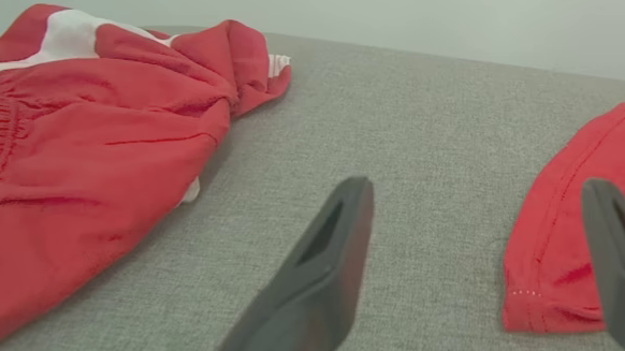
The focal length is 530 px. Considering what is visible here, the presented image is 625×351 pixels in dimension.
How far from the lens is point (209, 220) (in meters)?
0.269

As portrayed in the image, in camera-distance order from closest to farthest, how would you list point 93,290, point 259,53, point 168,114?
point 93,290 < point 168,114 < point 259,53

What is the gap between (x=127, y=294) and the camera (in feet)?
0.782

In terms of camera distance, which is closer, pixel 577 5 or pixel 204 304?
pixel 204 304

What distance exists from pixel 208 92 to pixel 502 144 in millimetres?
171

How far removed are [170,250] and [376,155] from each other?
0.382 feet

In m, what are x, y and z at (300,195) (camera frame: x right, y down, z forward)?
(-0.005, 0.010, 0.277)

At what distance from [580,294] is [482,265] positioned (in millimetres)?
46

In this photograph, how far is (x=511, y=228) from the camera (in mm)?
243

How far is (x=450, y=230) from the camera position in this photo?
24.6 cm

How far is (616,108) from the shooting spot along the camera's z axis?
31.4 cm

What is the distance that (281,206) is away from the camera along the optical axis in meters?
0.271

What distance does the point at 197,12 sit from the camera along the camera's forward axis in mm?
690

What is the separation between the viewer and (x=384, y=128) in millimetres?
326

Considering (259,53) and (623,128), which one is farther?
(259,53)

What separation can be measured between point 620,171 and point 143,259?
24.6 cm

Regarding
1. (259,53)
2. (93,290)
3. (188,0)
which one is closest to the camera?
(93,290)

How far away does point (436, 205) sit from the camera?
0.855 feet

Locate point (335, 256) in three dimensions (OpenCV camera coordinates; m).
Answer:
(0.004, 0.013, 0.088)

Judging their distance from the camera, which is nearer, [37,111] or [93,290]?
[93,290]

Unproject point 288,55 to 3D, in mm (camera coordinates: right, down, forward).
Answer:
(-17, -96, 439)

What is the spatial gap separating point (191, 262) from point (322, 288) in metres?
0.175

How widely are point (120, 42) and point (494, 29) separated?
16.26 inches
